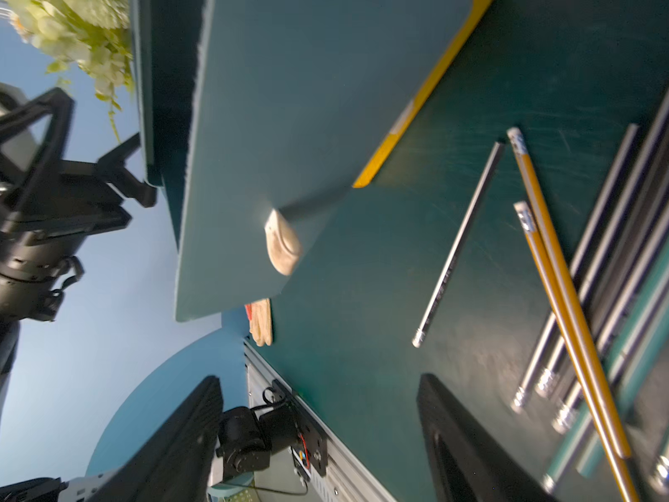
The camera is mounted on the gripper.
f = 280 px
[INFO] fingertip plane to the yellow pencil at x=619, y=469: 0.029 m
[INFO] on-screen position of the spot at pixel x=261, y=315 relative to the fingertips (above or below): above
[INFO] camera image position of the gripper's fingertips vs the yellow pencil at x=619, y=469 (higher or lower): higher
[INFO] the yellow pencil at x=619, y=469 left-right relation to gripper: right
